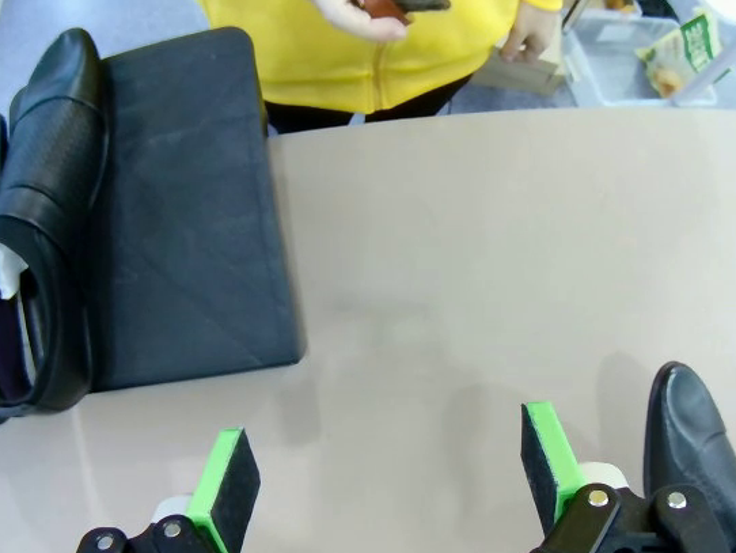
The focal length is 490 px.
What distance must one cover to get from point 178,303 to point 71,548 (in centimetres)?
27.9

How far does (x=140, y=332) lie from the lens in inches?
13.09

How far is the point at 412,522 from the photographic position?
37.6 centimetres

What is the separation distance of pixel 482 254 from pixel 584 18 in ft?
4.668

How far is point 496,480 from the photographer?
0.385m

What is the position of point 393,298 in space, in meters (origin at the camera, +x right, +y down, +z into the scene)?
(0.021, 0.018, 0.412)

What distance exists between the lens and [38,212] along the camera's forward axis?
244 millimetres

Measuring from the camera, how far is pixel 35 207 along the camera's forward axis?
0.244 metres

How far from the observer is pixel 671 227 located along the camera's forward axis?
1.427 ft

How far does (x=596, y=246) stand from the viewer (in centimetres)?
42.7

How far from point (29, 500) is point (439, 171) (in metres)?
0.507

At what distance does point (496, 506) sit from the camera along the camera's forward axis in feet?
1.247

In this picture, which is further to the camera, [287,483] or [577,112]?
[577,112]

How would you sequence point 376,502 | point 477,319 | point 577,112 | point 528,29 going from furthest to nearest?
point 528,29
point 577,112
point 477,319
point 376,502

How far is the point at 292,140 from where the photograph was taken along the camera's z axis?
438 millimetres

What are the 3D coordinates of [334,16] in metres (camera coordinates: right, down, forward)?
(-0.021, -0.160, 0.276)

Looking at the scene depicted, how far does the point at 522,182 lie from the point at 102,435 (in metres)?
0.446

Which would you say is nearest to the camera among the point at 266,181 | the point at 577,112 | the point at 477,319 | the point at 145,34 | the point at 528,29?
the point at 266,181

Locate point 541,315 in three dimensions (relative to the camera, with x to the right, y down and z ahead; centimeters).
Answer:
(15.2, 3.4, 41.3)

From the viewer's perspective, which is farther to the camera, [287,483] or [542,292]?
[542,292]

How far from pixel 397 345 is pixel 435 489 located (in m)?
0.126

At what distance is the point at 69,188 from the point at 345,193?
233mm

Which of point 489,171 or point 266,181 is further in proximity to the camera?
point 489,171
